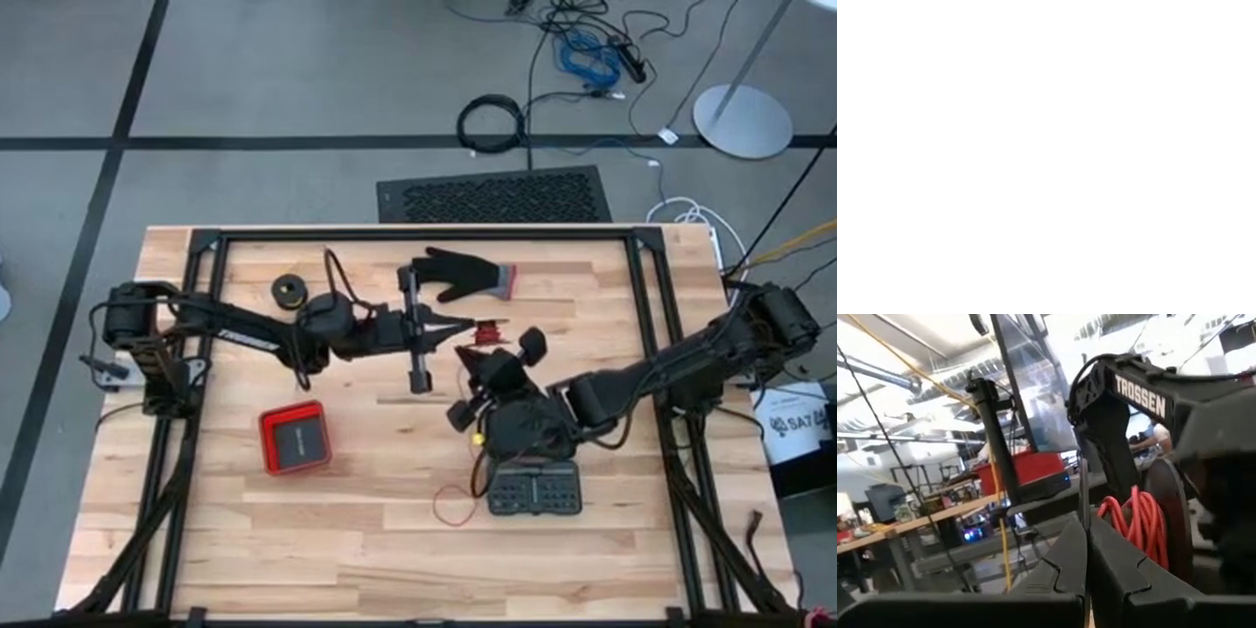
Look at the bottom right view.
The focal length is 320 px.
(1) is the point at (943, 451) further away than 630 centimeters from cam
Return a boolean.
Solution: False
(2) Which one is farther, camera-wise: the point at (884, 507) or the point at (1202, 482)?
Solution: The point at (884, 507), I'd say.
(3) Compute the depth of the point at (936, 566) in camera coordinates. [centimetres]
Solution: Its depth is about 235 centimeters.
(4) Compute the norm of the vector from the point at (884, 507) to the point at (943, 451). [centimetres]
Solution: Estimated: 156 centimeters.
(5) Has the point at (1205, 424) got more than 20 centimeters of space between it and the camera? Return a boolean.
Solution: False
(6) What distance is the point at (951, 450) from the camera at in centimetres?
Solution: Somewhere near 500 centimeters.
(7) What's the z-distance of the point at (939, 375) from the camera in centimetres?
Solution: The camera is 429 centimeters from the point at (939, 375).
(8) How far are the point at (1205, 424) and the point at (951, 450) from each other in centimetres?
Solution: Best guess: 511 centimeters.
